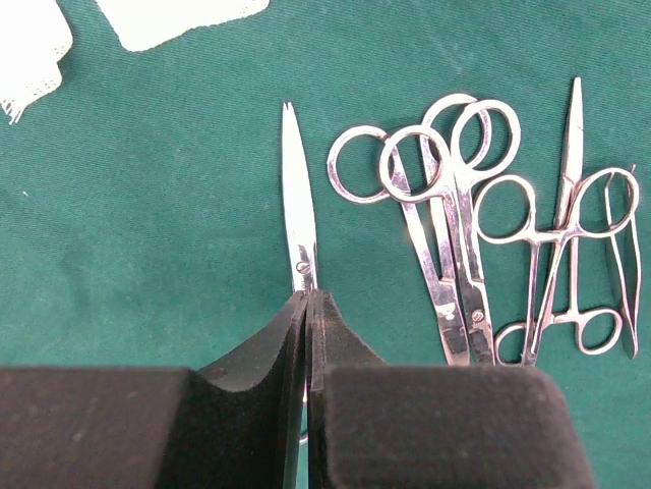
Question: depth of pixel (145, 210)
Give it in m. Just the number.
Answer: 0.15

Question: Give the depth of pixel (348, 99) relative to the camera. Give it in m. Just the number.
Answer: 0.14

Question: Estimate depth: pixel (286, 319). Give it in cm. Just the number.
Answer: 11

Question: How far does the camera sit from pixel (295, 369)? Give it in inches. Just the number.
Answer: 3

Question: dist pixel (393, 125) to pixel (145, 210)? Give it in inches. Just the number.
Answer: 4

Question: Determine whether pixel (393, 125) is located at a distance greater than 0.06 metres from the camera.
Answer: Yep

